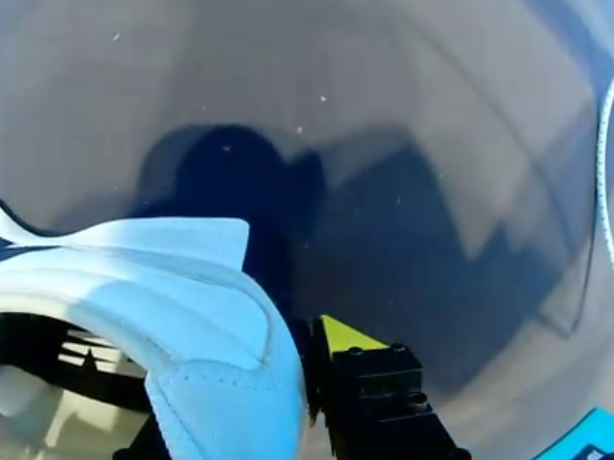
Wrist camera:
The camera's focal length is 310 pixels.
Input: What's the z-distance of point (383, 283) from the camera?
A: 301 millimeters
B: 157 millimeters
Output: B
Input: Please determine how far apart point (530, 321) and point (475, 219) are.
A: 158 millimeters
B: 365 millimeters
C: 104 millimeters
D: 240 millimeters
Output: C
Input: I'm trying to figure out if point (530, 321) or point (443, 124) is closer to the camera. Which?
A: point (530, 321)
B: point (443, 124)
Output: B
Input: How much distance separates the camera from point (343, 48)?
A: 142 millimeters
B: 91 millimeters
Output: A
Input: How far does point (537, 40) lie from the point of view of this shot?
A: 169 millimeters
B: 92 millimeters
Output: A
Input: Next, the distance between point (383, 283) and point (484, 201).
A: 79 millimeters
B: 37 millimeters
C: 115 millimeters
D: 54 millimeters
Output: A
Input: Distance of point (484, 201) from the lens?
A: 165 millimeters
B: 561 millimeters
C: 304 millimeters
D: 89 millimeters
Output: A
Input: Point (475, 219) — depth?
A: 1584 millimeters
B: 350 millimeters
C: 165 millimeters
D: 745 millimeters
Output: C
